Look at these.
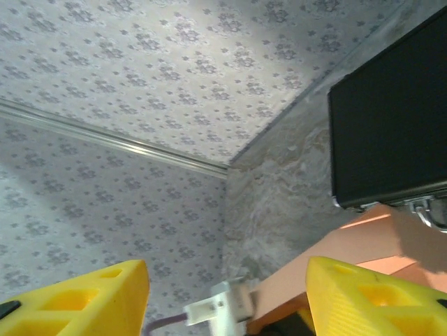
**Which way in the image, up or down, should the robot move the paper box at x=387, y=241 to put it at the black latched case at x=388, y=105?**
Up.

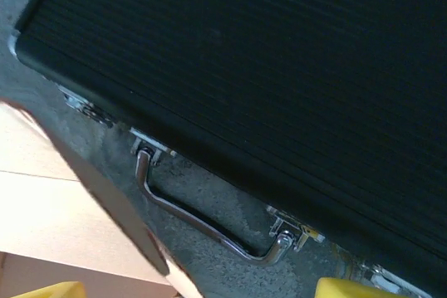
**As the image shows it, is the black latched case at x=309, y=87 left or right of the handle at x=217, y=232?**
Right.

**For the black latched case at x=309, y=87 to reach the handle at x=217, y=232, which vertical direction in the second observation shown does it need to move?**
Down.

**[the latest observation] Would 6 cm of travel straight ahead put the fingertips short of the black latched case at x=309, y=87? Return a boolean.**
True

